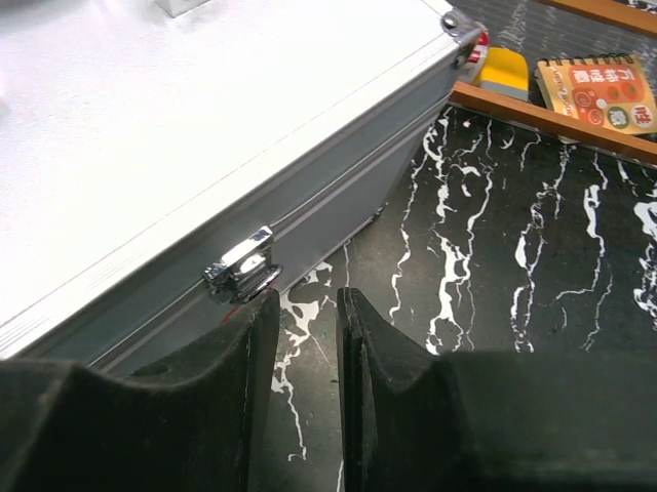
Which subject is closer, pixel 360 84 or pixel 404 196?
pixel 360 84

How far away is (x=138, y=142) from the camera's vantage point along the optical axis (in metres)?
0.120

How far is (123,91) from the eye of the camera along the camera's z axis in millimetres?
126

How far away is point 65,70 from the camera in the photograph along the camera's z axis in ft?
0.412

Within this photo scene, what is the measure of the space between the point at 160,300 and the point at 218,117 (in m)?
0.063

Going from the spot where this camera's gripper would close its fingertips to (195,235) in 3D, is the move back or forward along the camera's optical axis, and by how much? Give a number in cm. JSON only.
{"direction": "back", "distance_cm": 3.2}

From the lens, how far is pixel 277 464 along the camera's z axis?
9.19 inches

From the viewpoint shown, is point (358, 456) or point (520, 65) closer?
point (358, 456)

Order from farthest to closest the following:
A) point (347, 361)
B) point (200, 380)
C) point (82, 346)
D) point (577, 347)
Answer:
point (577, 347), point (82, 346), point (347, 361), point (200, 380)

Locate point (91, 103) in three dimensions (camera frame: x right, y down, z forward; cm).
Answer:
(-7.3, -4.5, 12.3)

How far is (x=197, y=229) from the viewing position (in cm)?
11.5

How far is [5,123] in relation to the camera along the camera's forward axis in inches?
4.57

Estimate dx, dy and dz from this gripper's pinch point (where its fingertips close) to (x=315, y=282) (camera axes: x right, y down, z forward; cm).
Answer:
(-0.1, 0.6, 12.8)

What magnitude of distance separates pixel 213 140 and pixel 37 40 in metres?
0.067

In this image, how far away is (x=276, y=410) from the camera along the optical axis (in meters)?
0.244

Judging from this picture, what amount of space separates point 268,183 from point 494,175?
0.261 metres

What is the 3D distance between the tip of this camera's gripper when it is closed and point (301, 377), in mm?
122

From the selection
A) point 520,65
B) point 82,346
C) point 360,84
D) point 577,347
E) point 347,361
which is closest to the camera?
point 347,361

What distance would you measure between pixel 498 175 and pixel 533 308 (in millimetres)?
111

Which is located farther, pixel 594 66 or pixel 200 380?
pixel 594 66

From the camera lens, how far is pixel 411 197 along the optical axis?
1.026 feet

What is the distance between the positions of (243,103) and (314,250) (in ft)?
0.388

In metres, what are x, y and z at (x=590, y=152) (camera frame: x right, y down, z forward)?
(0.233, -0.087, 0.356)

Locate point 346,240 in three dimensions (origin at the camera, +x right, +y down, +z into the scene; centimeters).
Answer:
(1.2, -0.7, 28.4)

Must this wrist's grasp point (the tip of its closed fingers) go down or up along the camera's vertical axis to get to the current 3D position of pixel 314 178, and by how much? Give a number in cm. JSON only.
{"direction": "up", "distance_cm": 4.3}

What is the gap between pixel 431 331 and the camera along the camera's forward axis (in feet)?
0.905

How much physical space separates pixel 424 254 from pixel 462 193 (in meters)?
0.065
